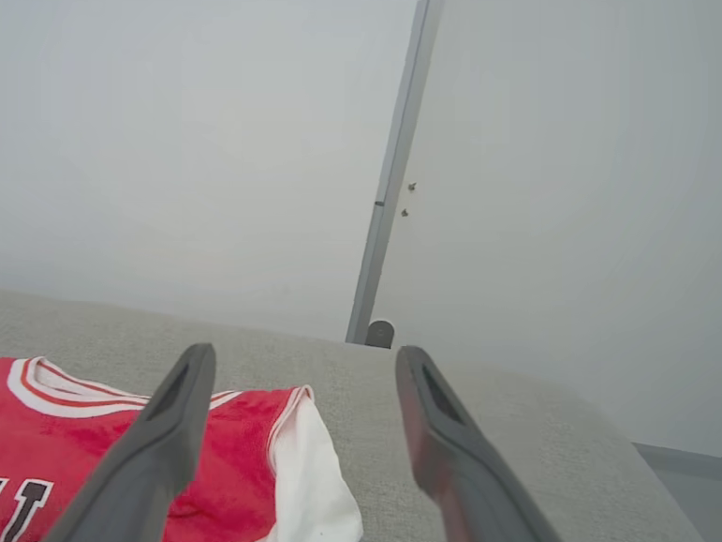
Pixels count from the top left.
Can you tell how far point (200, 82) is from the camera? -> The depth is 534mm.
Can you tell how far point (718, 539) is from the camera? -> The depth is 861mm.
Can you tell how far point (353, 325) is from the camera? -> The depth is 725mm.
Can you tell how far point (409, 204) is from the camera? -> The depth is 680mm.
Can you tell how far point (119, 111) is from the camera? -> The depth is 545mm.
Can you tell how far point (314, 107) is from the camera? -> The depth is 553mm.
